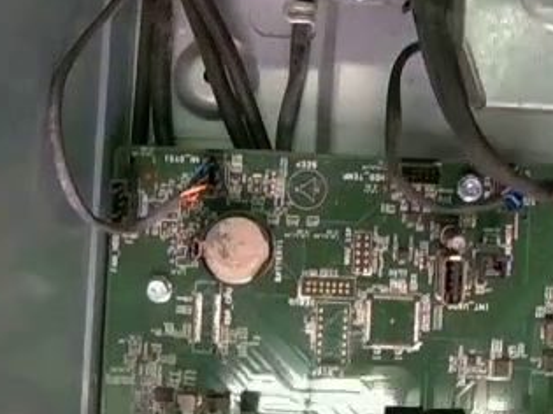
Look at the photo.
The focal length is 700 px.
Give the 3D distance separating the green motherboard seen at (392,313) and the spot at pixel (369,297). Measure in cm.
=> 0.9 centimetres
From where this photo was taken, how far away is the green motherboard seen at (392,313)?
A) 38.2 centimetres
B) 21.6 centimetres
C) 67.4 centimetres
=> B)
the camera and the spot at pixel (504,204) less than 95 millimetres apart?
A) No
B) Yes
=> A)
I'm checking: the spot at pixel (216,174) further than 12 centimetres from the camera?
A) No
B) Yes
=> B)
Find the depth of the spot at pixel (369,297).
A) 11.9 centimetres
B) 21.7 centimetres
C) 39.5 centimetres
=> B)
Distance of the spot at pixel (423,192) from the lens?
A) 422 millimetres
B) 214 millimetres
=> B)
